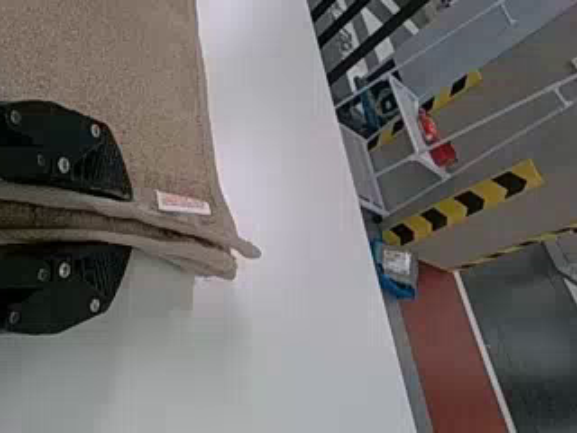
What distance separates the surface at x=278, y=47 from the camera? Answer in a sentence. The surface at x=278, y=47 sits 46.0cm from the camera.
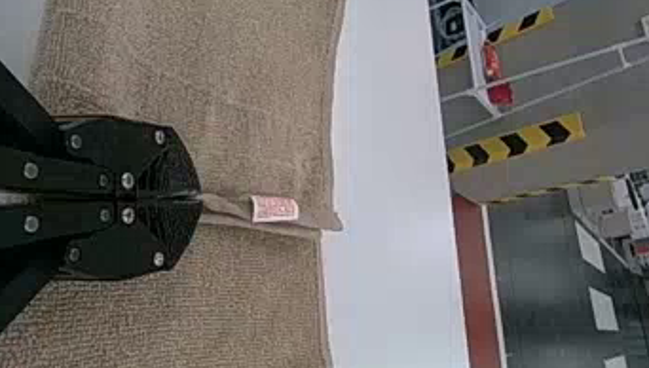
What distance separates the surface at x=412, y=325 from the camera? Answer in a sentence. The surface at x=412, y=325 sits 34.5cm from the camera.
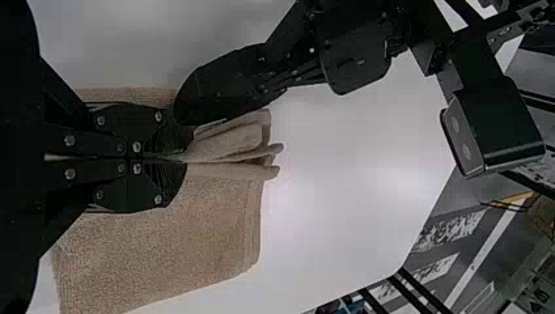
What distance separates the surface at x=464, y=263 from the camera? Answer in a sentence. The surface at x=464, y=263 sits 428.6cm from the camera.
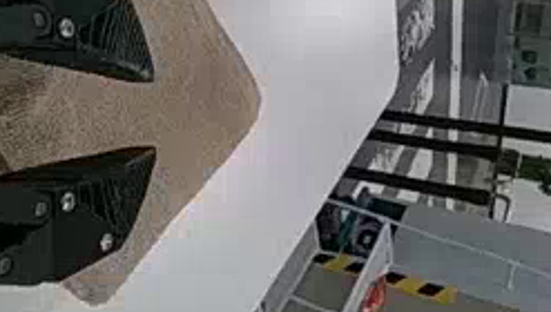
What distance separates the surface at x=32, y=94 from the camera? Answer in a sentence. The surface at x=32, y=94 sits 22.8cm from the camera.
